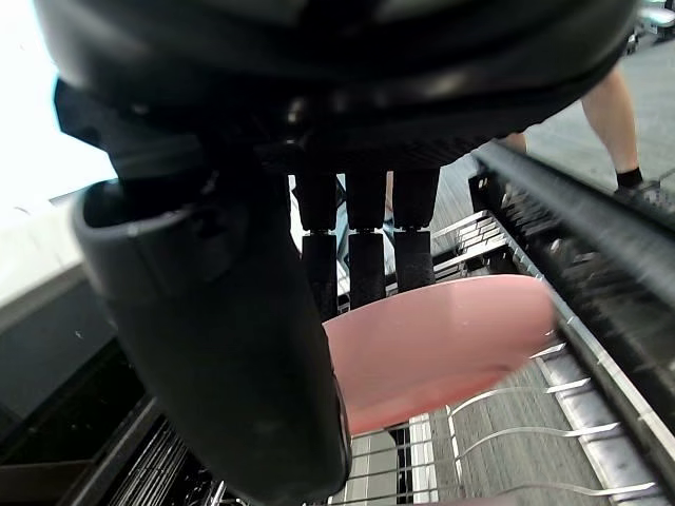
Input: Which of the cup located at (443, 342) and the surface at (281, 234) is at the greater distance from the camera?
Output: The cup located at (443, 342).
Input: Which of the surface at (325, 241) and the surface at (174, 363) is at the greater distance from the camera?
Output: The surface at (325, 241).
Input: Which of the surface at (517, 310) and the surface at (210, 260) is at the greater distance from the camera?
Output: The surface at (517, 310).
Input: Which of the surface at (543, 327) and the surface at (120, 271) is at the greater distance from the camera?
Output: The surface at (543, 327).
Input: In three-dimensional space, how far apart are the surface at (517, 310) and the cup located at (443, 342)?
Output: Around 2.8 cm.
